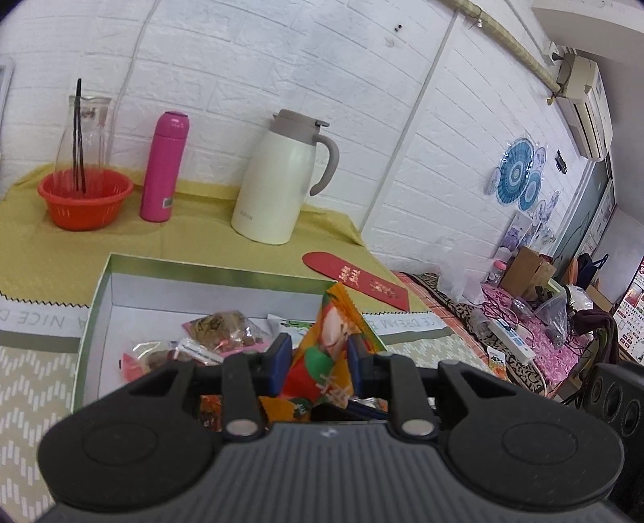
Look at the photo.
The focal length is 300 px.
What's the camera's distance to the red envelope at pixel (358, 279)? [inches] 23.2 inches
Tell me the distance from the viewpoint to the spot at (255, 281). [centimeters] 33.3 centimeters
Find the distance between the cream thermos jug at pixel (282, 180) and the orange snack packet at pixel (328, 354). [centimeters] 44.7 centimeters
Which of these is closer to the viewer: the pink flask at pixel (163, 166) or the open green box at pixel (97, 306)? the open green box
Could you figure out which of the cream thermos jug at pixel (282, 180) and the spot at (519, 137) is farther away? the spot at (519, 137)
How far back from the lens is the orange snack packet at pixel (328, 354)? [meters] 0.141 meters
